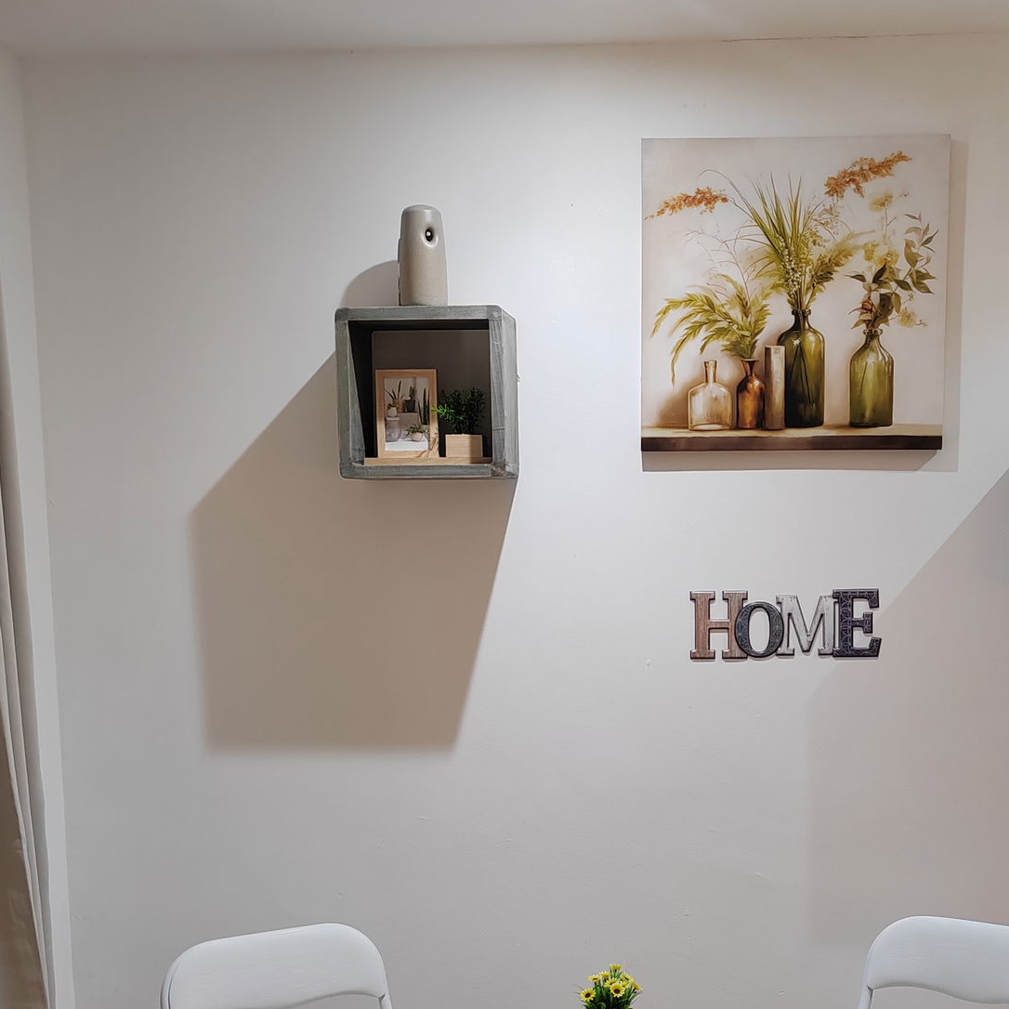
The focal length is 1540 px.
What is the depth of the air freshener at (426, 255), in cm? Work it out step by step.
Opposite edges: (421, 204), (423, 305)
Real size ~ 19.3 cm
Size in the image = sqrt((423 - 421)**2 + (305 - 204)**2) = 101 px
Distance = focal length * real size / size in the image = 1540 * 19.3 / 101 = 294.3 cm
